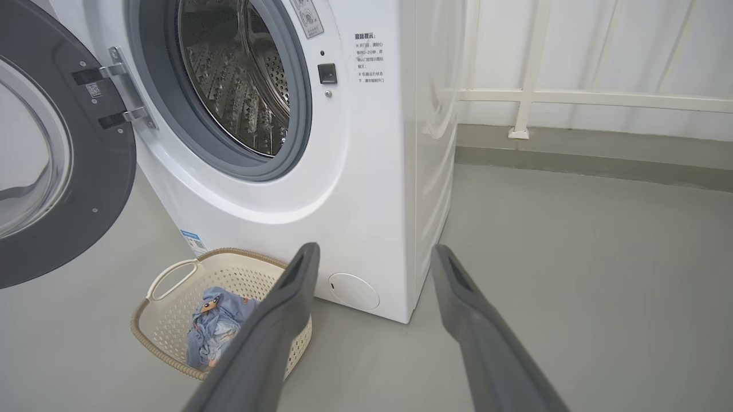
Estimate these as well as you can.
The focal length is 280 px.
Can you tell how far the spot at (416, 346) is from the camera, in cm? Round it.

50

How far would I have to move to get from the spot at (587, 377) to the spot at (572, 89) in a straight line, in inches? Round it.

34

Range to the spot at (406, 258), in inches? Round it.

17

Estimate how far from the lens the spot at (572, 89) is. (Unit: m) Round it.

0.89

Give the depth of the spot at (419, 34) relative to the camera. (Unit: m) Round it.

0.29

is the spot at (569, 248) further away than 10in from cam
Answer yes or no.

Yes

